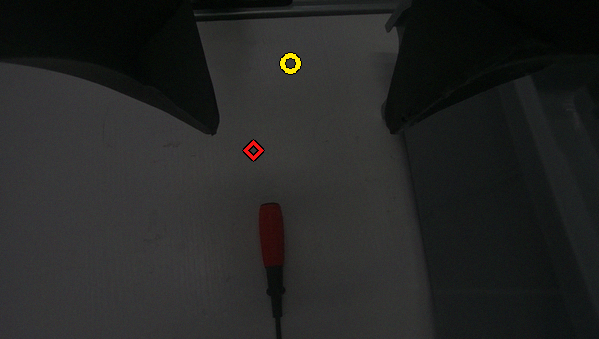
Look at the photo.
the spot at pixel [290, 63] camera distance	15 inches
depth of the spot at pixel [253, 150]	13 inches
